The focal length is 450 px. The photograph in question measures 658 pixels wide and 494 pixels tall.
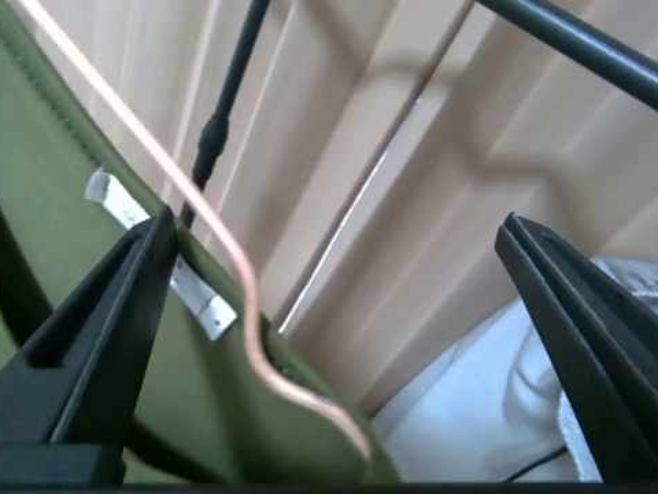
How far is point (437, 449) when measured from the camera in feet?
1.643

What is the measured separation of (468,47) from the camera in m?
0.500

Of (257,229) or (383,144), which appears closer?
(383,144)

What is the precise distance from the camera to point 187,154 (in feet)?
2.920

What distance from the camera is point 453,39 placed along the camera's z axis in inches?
19.87

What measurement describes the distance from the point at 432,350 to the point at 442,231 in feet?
0.564

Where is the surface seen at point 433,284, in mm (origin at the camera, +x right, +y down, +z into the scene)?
(143, 52, 614)

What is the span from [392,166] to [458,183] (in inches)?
3.65

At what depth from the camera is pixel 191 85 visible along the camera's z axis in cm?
79.7

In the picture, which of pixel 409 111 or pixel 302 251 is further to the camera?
pixel 302 251

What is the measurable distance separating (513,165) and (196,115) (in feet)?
1.874

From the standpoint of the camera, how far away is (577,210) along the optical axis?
491 mm

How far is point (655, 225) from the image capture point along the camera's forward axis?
453mm

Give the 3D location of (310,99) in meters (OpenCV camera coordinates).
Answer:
(-0.026, -0.211, 0.635)

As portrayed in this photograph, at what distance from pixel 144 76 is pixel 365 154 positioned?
0.518m

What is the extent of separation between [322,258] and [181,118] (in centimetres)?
40.3

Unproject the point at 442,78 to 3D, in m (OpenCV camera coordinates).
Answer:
(0.133, -0.198, 0.528)

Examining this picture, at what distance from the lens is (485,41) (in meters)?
0.487

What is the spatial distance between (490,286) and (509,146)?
0.167m

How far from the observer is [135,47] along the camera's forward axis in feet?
2.737

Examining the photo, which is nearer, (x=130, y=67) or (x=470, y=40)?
(x=470, y=40)
